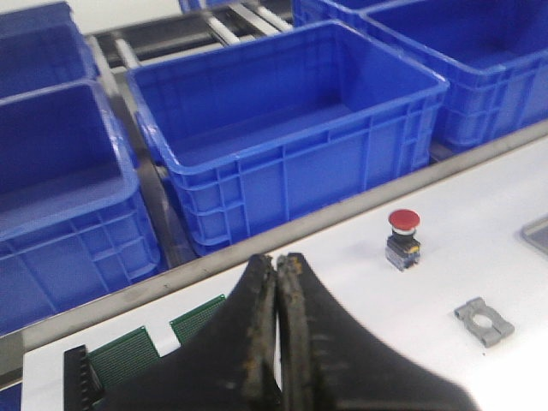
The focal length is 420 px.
Query: please estimate depth for pixel [409, 287]
Measure in cm. Number only.
Result: 54.2
Query: How far away does pixel [263, 310] sit from the point where this was shot? Measure in cm. Number only.
Result: 9.4
Query: Check whether the distance from the camera to pixel [50, 354] exceeds 100 cm.
Result: No.
Query: For this image, determine the depth of pixel [45, 266]. Measure in cm. Number only.
Result: 48.7
